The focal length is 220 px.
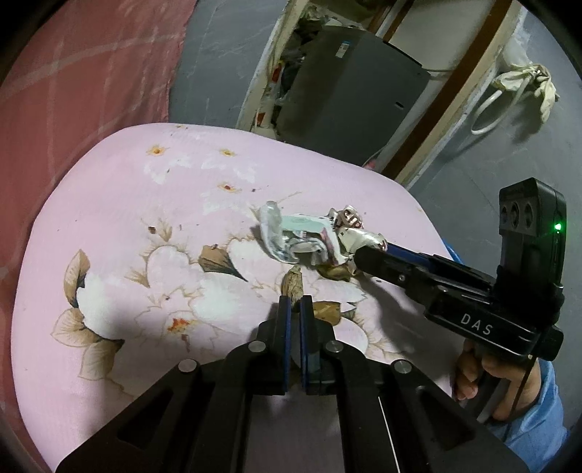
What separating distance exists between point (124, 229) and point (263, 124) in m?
1.54

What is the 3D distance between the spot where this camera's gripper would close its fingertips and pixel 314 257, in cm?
3.7

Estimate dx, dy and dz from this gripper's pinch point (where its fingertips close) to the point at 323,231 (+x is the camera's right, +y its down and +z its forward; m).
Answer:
(0.021, -0.044, 0.020)

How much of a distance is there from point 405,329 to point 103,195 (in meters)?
0.24

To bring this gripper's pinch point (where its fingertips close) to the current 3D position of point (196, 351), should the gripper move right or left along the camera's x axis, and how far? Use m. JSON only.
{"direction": "left", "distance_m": 0.045}

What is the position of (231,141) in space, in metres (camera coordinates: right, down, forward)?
(-0.064, -0.108, 0.211)

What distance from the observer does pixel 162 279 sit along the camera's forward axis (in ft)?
0.33

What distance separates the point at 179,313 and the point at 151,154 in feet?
0.45

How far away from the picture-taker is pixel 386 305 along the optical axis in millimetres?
153

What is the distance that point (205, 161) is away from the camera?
174 millimetres

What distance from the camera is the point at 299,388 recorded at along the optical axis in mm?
94

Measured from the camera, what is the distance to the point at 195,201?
147 millimetres

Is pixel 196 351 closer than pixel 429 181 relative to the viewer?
Yes

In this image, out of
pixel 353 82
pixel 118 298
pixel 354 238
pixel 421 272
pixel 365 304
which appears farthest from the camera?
pixel 353 82

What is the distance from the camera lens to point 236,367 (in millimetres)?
67

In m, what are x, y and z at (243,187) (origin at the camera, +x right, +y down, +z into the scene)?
(-0.041, -0.048, 0.180)

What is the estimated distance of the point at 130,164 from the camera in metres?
0.14

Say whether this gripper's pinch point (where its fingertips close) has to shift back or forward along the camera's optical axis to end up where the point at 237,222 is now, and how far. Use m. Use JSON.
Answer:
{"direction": "forward", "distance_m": 0.024}

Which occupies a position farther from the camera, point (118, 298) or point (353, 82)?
point (353, 82)

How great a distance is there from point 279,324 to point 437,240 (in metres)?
0.27

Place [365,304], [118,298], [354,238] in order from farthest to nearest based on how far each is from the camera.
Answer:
[354,238] > [365,304] > [118,298]

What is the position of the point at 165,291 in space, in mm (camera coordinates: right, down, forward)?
(-64, 24, 99)

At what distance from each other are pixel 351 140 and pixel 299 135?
284 mm

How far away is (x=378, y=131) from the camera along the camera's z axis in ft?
3.40

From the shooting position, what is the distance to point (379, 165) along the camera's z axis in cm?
113.9

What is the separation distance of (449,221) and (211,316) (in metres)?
0.99

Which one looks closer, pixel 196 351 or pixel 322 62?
pixel 196 351
